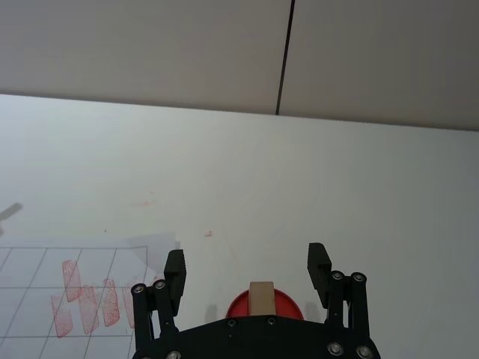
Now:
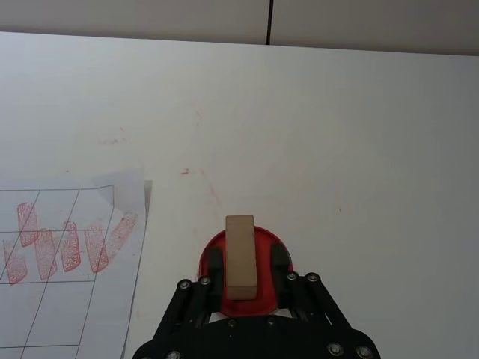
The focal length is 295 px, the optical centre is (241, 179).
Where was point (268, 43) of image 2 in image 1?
[277, 112]
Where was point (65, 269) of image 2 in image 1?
[106, 324]
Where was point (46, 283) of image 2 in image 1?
[90, 336]
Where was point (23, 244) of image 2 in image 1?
[69, 300]
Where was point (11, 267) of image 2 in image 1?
[59, 321]
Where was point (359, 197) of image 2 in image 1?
[361, 260]
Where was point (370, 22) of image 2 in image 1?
[367, 99]
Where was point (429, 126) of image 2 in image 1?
[420, 194]
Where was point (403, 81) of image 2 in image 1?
[396, 152]
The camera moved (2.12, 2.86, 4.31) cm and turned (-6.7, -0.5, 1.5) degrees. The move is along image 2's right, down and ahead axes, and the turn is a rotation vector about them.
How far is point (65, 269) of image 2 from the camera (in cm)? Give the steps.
Match in image 1: (106, 324)
Lens distortion: small
Without the rotation = (106, 324) rotated by (6.7, 0.5, -1.5) degrees = (119, 286)
Disparity in x = 119 - 65 = 54 px
Pixels from centre = 119 - 241 = -122 px
Depth = (focal length * move right - pixels from centre * move ahead) / disparity = (295 * 2.12 - (-122) * 4.31) / 54 = (625.4 - (-525.82)) / 54 = 1151.22 / 54 = 21.3 cm
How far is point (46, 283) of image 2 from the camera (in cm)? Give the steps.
Match in image 1: (90, 336)
Lens distortion: small
Without the rotation = (90, 336) rotated by (6.7, 0.5, -1.5) degrees = (105, 297)
Disparity in x = 105 - 46 = 59 px
Pixels from centre = 105 - 241 = -136 px
Depth = (focal length * move right - pixels from centre * move ahead) / disparity = (295 * 2.12 - (-136) * 4.31) / 59 = (625.4 - (-586.16)) / 59 = 1211.56 / 59 = 20.5 cm
